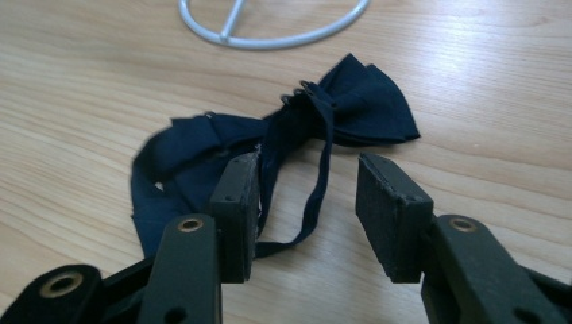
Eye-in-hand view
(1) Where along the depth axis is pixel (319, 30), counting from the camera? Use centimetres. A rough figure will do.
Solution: approx. 18 cm
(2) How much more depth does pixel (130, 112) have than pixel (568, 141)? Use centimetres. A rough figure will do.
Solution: approx. 3 cm
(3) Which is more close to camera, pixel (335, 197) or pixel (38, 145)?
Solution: pixel (335, 197)
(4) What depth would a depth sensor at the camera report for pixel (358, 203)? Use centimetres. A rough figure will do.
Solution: approx. 11 cm
